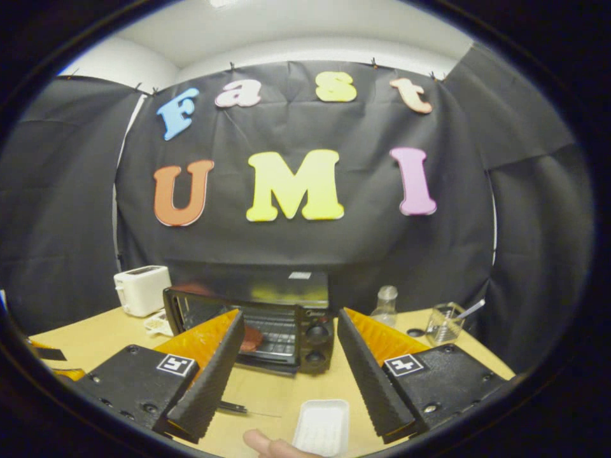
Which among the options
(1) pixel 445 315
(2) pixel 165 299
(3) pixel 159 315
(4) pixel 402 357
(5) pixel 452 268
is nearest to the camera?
(4) pixel 402 357

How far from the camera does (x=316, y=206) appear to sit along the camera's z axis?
71.3cm

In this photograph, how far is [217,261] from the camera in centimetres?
70.5

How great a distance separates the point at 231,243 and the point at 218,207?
16.5 cm

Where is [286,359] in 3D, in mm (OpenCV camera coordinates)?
(-31, 299, 331)

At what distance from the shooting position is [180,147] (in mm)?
720

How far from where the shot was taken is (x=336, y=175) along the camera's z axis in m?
0.716

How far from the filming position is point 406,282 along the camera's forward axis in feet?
2.185

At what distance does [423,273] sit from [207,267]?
0.826m

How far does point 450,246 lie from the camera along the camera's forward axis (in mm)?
653

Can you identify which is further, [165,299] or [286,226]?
[286,226]

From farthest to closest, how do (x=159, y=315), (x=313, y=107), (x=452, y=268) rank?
(x=313, y=107) > (x=452, y=268) > (x=159, y=315)

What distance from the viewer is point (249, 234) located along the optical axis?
71.8 centimetres

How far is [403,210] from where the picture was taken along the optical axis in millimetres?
681

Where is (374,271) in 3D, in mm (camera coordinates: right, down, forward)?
(247, 170, 680)

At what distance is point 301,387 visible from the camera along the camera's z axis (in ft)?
0.902

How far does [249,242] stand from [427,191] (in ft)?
2.322

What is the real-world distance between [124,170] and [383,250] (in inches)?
52.66

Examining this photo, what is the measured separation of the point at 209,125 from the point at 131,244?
2.475ft

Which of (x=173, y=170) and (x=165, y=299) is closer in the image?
(x=165, y=299)

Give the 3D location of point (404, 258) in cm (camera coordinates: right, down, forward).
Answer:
(36.2, 11.9, 67.3)

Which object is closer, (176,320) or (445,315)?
(176,320)

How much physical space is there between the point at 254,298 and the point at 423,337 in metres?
0.461
